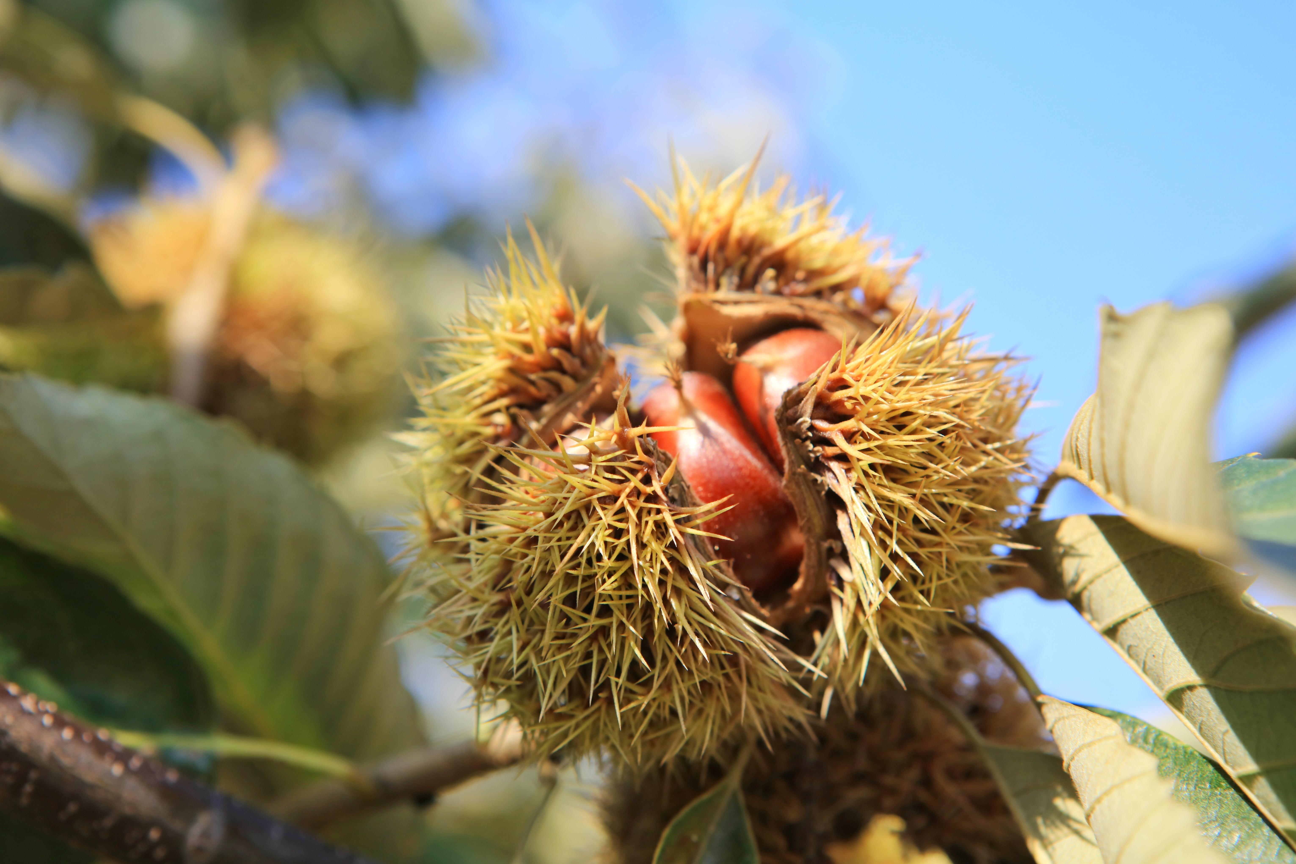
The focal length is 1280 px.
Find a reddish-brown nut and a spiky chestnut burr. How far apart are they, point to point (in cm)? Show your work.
Reddish-brown nut: at (730, 476), depth ≈ 16.3 cm
Spiky chestnut burr: at (874, 400), depth ≈ 15.5 cm
Offset across the image ≈ 1.9 cm
Depth offset = 16.3 − 15.5 = 0.8 cm
Straight-line distance = √(offset across the image² + depth offset²) = √(1.9² + 0.8²) = 2.1 cm
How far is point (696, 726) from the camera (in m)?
0.159
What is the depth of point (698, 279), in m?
0.185
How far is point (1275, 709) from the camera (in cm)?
14.8
